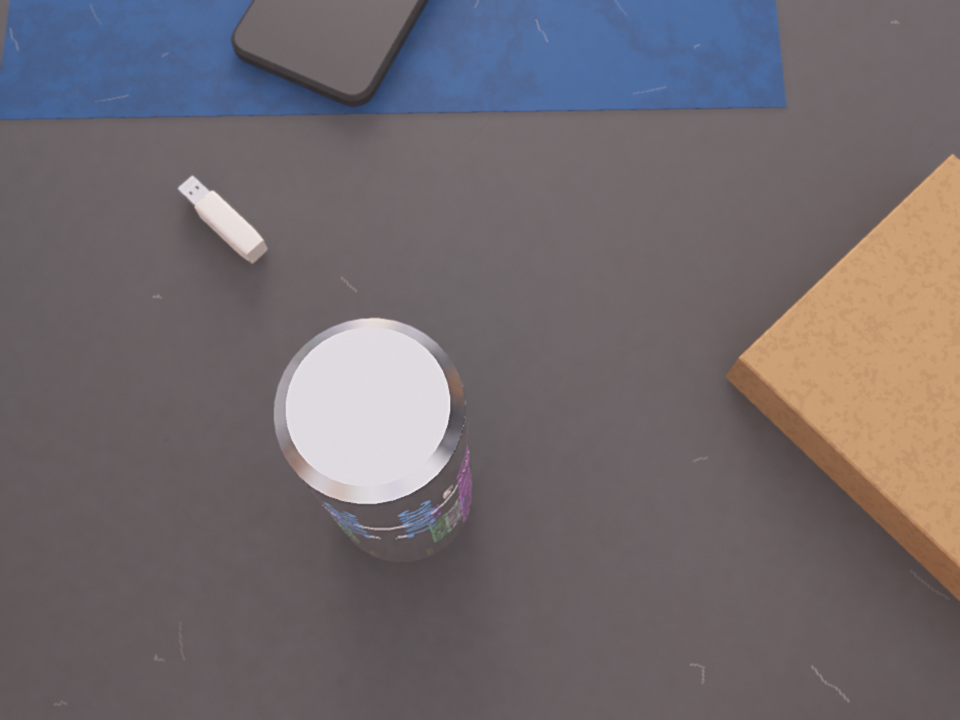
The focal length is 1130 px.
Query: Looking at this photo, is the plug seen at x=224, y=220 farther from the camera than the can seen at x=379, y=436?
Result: yes
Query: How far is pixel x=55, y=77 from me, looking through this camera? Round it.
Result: 19 in
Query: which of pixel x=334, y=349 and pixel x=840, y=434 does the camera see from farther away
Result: pixel x=840, y=434
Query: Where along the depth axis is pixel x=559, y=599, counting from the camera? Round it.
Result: 17 in
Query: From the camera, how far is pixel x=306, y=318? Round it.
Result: 18 in
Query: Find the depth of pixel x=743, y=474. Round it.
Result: 17 in
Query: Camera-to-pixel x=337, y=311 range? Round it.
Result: 18 in
